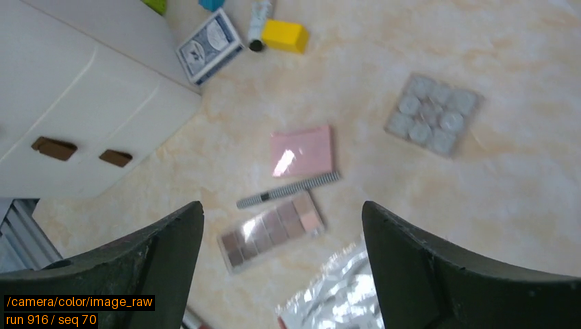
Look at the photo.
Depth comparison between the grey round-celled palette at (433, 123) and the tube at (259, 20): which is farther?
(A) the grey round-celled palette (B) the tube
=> B
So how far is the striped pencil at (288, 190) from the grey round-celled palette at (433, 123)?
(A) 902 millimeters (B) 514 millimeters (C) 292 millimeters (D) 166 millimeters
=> D
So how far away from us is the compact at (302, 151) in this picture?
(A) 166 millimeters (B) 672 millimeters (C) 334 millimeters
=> C
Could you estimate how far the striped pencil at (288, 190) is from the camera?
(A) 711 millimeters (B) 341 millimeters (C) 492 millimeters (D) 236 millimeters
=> B
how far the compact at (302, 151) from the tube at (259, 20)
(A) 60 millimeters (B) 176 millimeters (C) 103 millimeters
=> B
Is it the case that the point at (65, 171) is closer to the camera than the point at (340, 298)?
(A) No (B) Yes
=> A
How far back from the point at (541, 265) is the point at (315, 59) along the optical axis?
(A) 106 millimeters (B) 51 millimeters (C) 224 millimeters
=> A
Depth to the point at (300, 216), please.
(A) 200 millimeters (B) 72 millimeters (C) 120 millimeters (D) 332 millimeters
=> D
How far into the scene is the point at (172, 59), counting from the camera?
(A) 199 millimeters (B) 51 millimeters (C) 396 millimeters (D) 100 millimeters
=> C
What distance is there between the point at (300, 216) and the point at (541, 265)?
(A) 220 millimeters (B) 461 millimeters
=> A
